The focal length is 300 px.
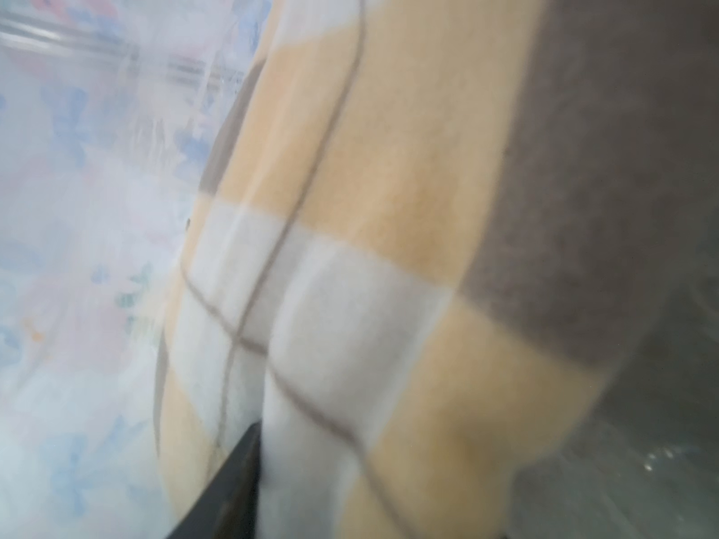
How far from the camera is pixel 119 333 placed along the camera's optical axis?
511mm

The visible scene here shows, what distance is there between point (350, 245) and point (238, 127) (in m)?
0.091

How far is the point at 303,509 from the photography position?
0.071 meters

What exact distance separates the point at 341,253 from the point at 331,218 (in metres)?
0.010

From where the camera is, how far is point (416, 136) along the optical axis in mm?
63

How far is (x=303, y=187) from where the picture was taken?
3.33 inches

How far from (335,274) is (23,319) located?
662 mm

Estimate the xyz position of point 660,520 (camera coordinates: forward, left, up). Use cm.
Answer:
(9.8, -9.3, -7.2)

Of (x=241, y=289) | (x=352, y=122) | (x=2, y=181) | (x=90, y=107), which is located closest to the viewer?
(x=352, y=122)

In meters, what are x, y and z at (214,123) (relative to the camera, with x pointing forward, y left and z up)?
(0.604, 0.298, 0.278)

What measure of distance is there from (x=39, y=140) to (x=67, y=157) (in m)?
0.045

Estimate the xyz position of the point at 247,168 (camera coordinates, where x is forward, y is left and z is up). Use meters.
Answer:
(0.111, 0.042, 0.035)

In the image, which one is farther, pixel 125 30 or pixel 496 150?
pixel 125 30

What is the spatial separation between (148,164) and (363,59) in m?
0.634

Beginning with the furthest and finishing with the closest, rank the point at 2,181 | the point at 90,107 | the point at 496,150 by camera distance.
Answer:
the point at 90,107, the point at 2,181, the point at 496,150

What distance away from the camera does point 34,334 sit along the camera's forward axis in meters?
0.460

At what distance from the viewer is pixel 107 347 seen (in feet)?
1.650

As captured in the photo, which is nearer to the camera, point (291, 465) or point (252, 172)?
point (291, 465)

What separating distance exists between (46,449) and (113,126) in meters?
0.526

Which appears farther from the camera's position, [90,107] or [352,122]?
[90,107]

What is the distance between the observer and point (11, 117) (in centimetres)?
46.7

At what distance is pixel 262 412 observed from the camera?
0.270ft

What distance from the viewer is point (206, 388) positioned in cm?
10.7
